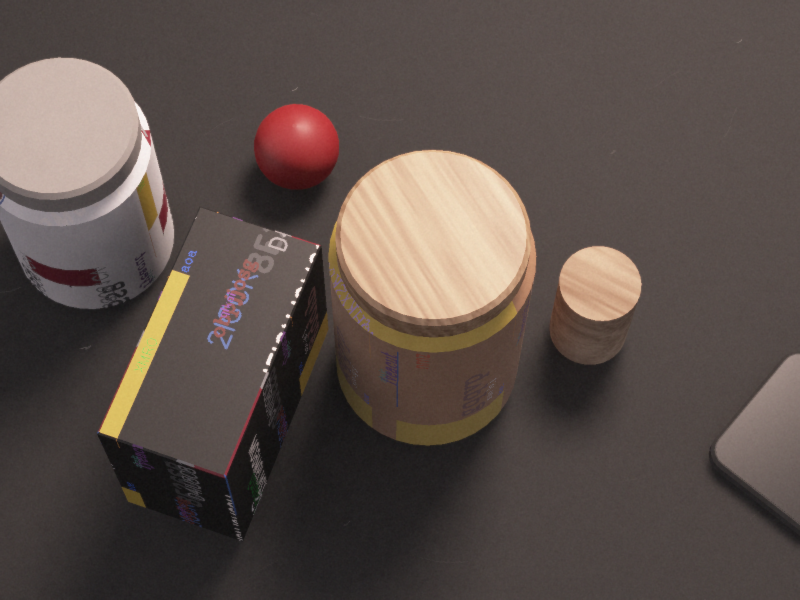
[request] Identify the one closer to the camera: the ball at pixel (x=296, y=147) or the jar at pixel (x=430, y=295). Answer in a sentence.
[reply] The jar is closest.
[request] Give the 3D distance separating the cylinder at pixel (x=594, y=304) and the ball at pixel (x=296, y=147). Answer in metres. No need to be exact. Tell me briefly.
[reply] approx 0.16 m
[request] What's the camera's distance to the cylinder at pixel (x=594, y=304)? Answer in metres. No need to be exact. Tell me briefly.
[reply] 0.74 m or so.
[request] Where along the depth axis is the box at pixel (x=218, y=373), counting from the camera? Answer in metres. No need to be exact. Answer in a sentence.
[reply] I'd say 0.68 m.
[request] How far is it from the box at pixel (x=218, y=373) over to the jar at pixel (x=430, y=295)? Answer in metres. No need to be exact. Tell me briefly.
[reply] approx 0.10 m
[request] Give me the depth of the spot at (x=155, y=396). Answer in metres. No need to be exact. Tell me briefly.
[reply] Somewhere near 0.68 m.
